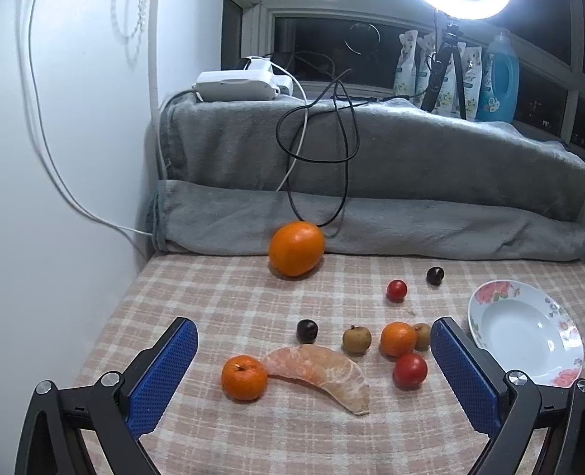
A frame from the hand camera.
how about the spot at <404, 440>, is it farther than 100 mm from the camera yes
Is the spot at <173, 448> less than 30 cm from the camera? yes
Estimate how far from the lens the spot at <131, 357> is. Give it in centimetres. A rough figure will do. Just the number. 24
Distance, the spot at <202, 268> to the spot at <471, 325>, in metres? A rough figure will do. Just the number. 0.34
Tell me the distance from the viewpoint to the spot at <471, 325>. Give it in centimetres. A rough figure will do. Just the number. 23
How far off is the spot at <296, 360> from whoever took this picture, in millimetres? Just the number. 234
